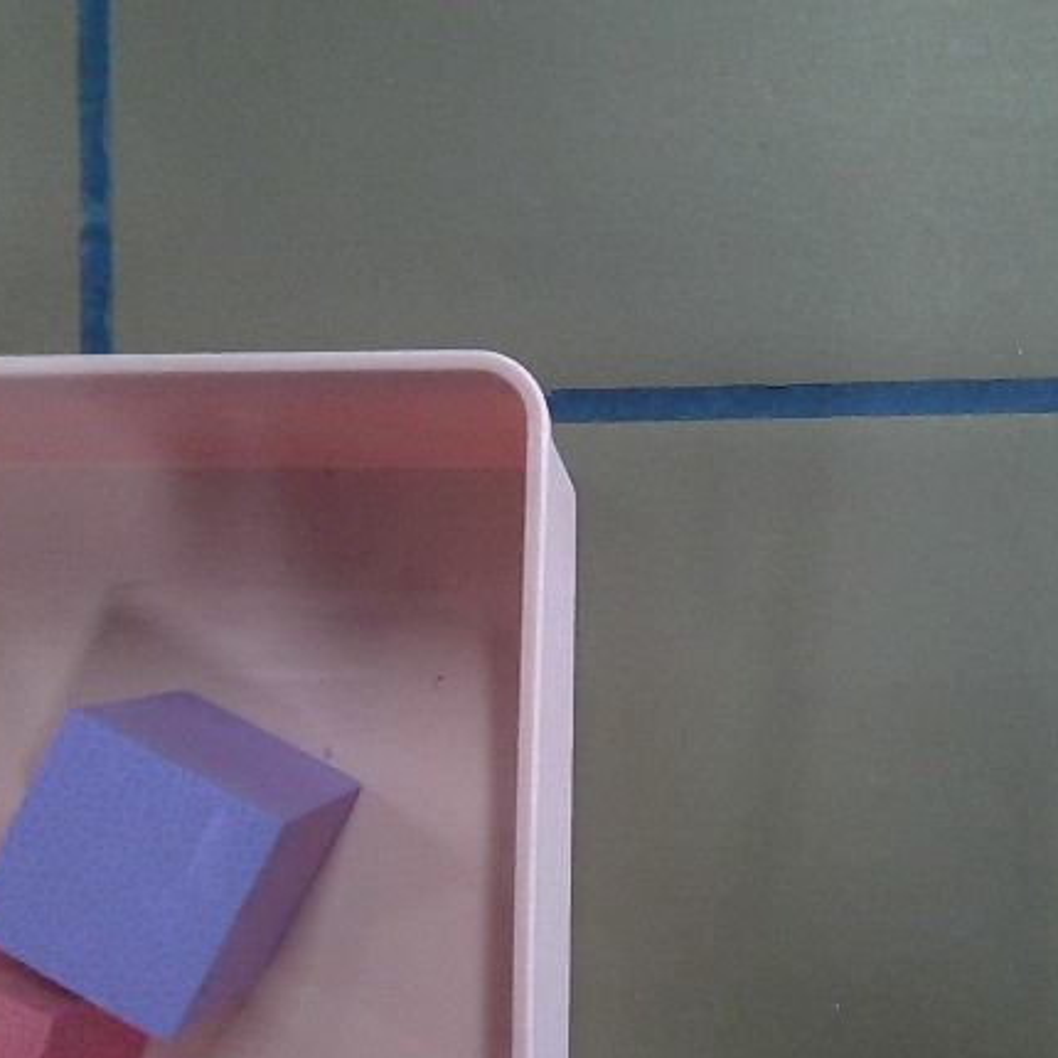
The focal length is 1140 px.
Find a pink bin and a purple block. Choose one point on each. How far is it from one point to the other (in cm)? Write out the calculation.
Pink bin: pixel (321, 542), depth ~ 33.9 cm
Purple block: pixel (168, 837), depth ~ 27.8 cm
Difference across the image ~ 7.7 cm
Depth difference = 33.9 - 27.8 = 6.1 cm
Straight-line distance = sqrt(difference across the image**2 + depth difference**2) = sqrt(7.7**2 + 6.1**2) = 9.8 cm
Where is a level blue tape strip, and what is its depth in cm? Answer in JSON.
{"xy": [1022, 394], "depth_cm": 32.9}
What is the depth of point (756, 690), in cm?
33.2
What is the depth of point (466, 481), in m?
0.336
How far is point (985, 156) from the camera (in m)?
0.331
